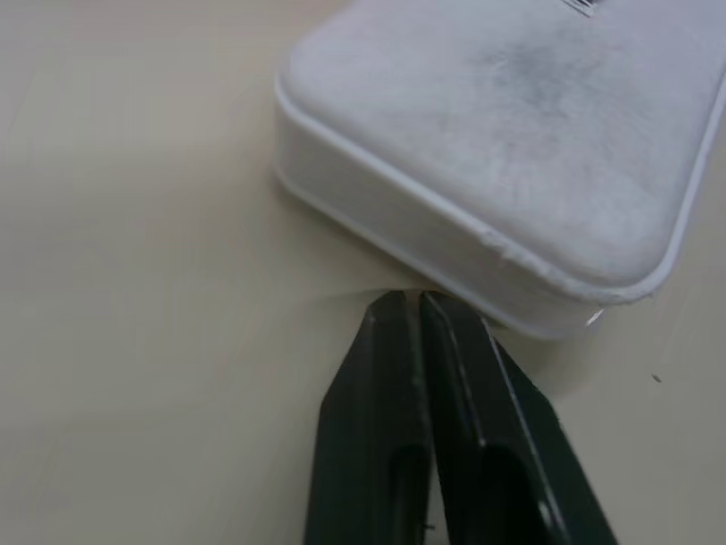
what is distance between the surface at (508, 61) and the surface at (388, 108)
[millimeters] Tell me briefly.

I'd say 32mm.

Guess how far the surface at (388, 108) is from the lens. [millimeters] Tell me briefly.

The camera is 84mm from the surface at (388, 108).

From this vantage point, how far off is the surface at (711, 130)? [millimeters] Tell me briefly.

It's roughly 104mm from the lens.

Camera-to-surface at (440, 225) range? [millimeters] Tell me briefly.

Approximately 82mm.

Which sits in front relative to the camera, the surface at (508, 61) or the surface at (408, 370)? Tell me briefly.

The surface at (408, 370) sits closer.

does the surface at (486, 359) sit closer to the lens than the surface at (298, 328) does
Reply YES or NO.

YES

